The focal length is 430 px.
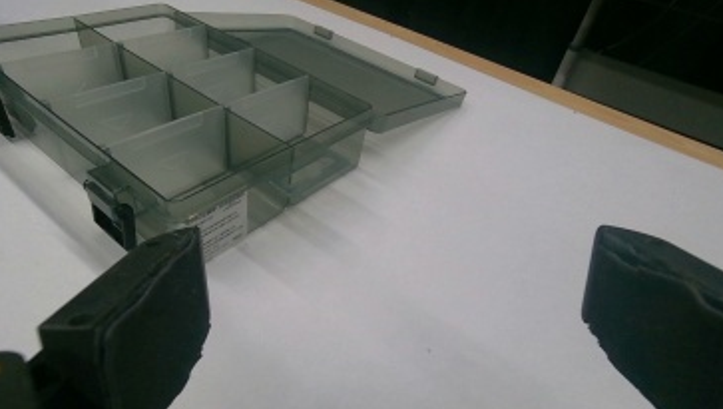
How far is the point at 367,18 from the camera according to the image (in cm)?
49.9

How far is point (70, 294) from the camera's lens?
16.8 centimetres

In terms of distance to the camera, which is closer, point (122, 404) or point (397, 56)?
point (122, 404)

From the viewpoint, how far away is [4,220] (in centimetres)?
19.1

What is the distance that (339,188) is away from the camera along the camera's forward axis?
24.9cm

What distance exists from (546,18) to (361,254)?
5.032 ft

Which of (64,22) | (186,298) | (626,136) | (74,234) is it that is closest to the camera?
(186,298)

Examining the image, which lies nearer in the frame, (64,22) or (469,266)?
(469,266)

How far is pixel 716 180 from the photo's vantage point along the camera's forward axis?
334 mm

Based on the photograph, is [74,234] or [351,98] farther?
[351,98]

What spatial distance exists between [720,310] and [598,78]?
1.681m

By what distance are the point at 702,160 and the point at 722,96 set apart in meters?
1.304

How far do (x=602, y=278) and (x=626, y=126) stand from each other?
14.48 inches

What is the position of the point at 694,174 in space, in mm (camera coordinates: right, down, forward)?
(257, -23, 336)

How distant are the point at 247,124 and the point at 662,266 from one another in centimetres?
18.2

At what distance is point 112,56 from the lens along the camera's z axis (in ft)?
0.835

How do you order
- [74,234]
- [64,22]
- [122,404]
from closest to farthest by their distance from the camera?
[122,404] < [74,234] < [64,22]

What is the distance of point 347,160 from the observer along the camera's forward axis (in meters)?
0.250

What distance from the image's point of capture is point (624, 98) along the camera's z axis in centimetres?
147.5

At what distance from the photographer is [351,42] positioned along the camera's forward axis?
401 millimetres

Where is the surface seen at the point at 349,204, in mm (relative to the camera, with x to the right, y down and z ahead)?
(-7, 0, 240)

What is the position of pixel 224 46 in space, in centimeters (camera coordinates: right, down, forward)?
(-9.2, -10.6, 29.2)

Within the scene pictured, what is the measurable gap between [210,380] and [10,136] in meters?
0.186
